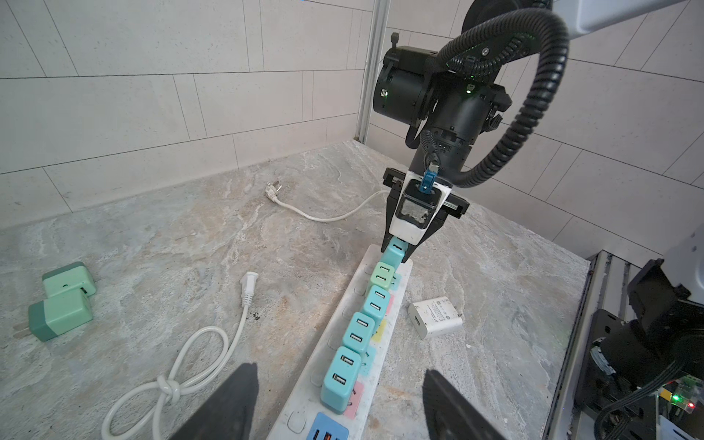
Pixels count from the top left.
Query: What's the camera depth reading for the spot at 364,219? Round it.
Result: Looks like 52 centimeters.
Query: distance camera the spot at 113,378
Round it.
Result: It's roughly 26 centimeters from the lens.
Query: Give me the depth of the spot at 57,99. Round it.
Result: Close to 40 centimeters.
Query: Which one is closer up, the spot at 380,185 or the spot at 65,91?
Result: The spot at 65,91 is nearer.
